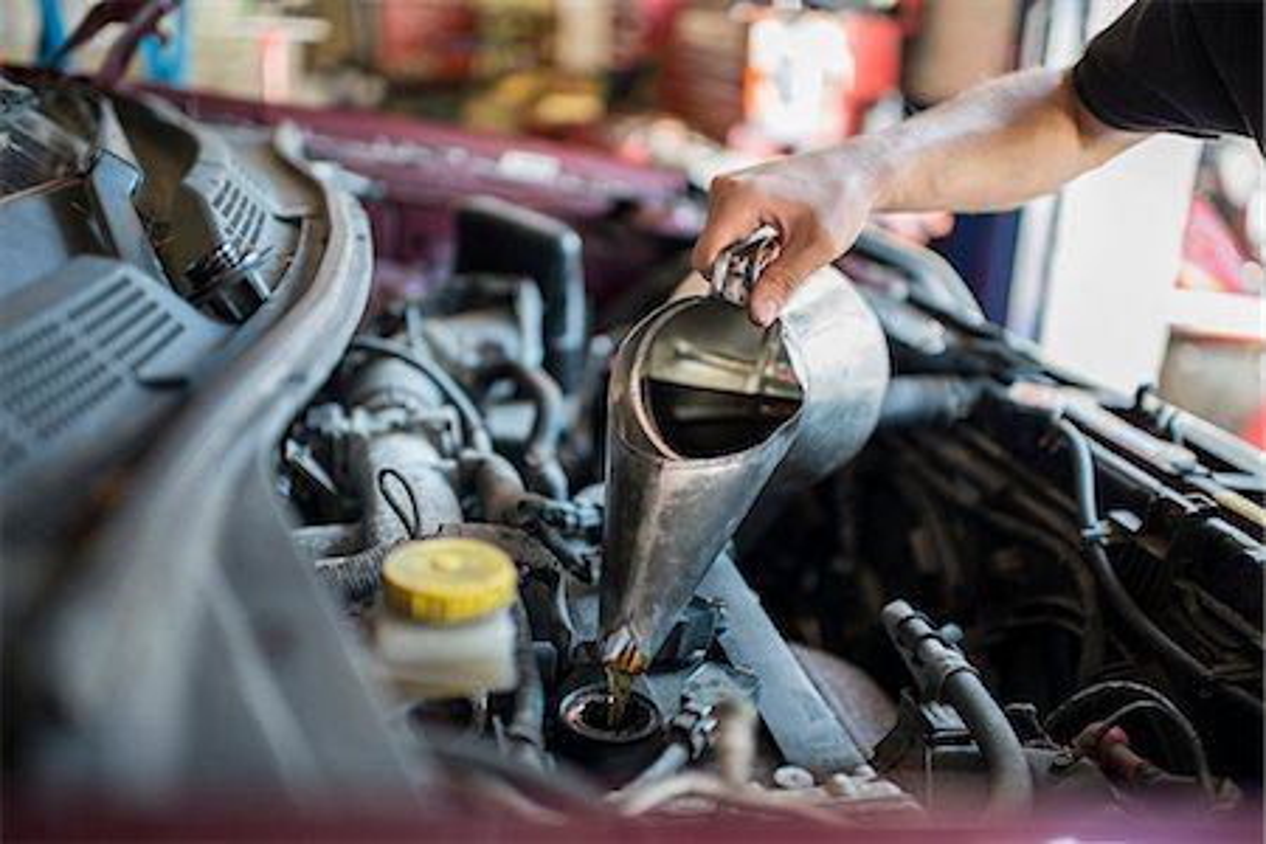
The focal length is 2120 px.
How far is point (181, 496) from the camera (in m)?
0.97
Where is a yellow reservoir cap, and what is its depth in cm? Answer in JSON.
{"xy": [448, 580], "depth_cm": 105.1}
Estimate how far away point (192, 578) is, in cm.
94.7
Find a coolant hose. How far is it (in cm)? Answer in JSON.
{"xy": [966, 701], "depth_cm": 129.0}
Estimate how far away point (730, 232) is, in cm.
140.1
